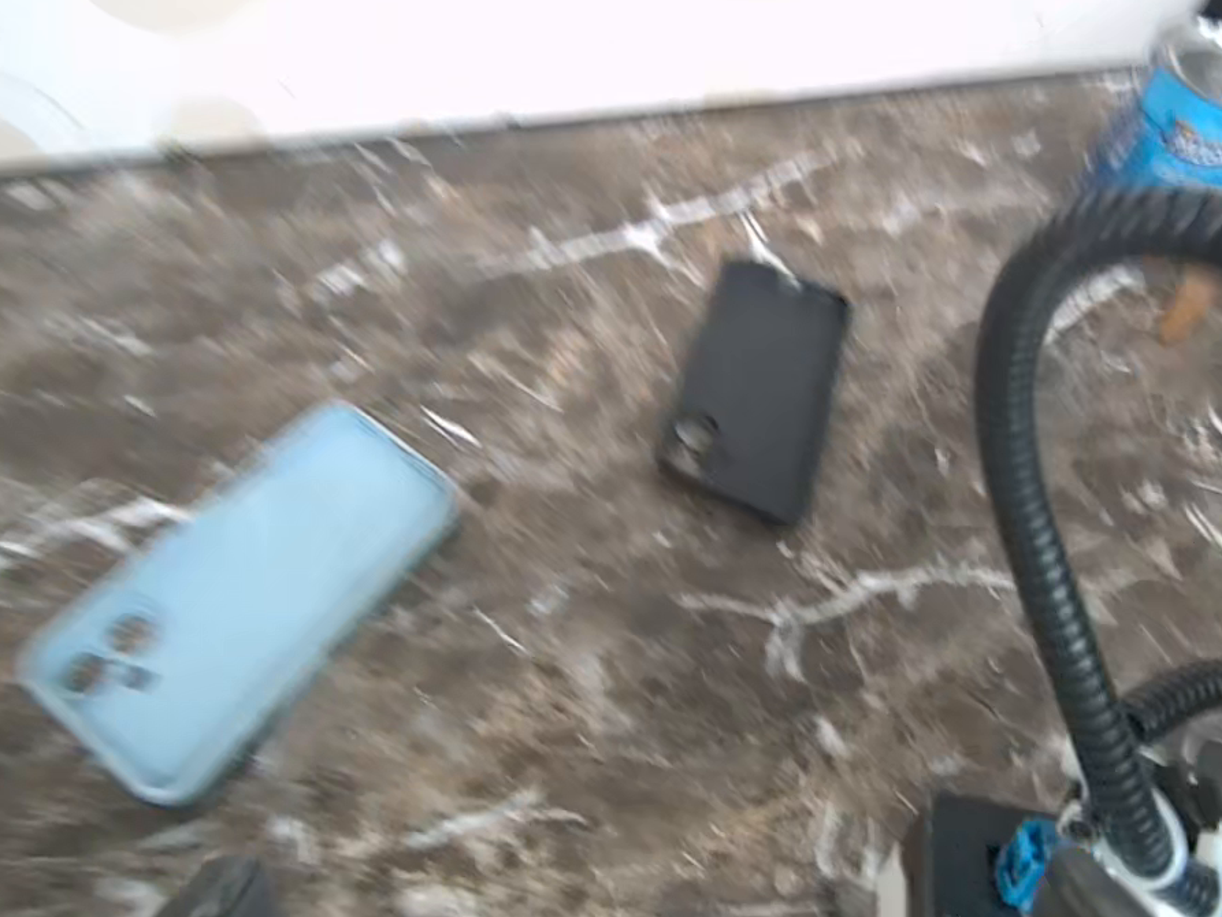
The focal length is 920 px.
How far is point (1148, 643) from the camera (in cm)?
40.3
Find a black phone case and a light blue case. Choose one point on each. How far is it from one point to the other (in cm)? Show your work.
Black phone case: pixel (757, 379), depth ~ 45.2 cm
Light blue case: pixel (200, 637), depth ~ 33.4 cm
Gap across the image ~ 23.3 cm
Depth gap = 45.2 - 33.4 = 11.8 cm
Total distance = sqrt(gap across the image**2 + depth gap**2) = sqrt(23.3**2 + 11.8**2) = 26.1 cm
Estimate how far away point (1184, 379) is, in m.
0.509
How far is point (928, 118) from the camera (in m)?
0.623
